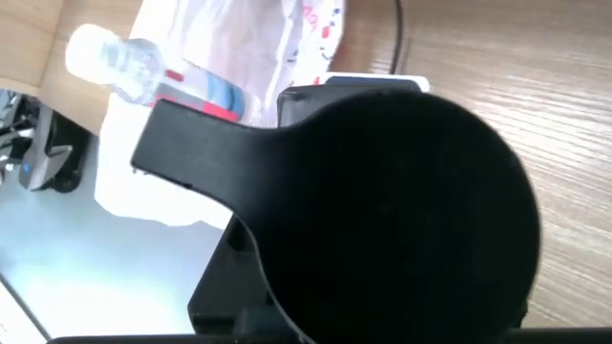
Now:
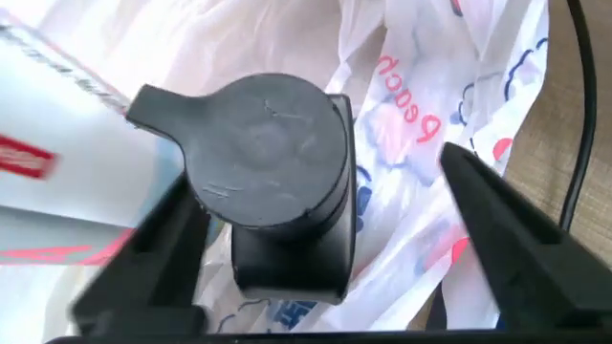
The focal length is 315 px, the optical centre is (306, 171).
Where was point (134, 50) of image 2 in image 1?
[193, 53]
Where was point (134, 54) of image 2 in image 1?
[194, 55]
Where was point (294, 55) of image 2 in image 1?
[259, 28]
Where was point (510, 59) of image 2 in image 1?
out of view
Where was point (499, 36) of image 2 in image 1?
out of view
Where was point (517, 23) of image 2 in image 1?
out of view
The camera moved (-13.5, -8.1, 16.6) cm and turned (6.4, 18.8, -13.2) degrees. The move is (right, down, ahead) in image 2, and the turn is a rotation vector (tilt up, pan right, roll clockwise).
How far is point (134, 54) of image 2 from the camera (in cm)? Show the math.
Match in image 1: (194, 55)
Lens distortion: small
Without the rotation = (194, 55) rotated by (-6.4, -18.8, 13.2) degrees = (99, 39)
Shift in x = 99 - 134 = -35 px
Pixels from centre = 99 - 306 = -207 px
Depth = (focal length * move right - pixels from centre * move ahead) / shift = (315 * (-13.5) - (-207) * 16.6) / (-35) = (-4252.5 - (-3436.2)) / (-35) = -816.3 / (-35) = 23.3 cm
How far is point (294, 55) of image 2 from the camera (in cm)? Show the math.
Match in image 1: (259, 28)
Lens distortion: small
Without the rotation = (259, 28) rotated by (-6.4, -18.8, 13.2) degrees = (183, 39)
Shift in x = 183 - 294 = -111 px
Pixels from centre = 183 - 306 = -123 px
Depth = (focal length * move right - pixels from centre * move ahead) / shift = (315 * (-13.5) - (-123) * 16.6) / (-111) = (-4252.5 - (-2041.8)) / (-111) = -2210.7 / (-111) = 19.9 cm
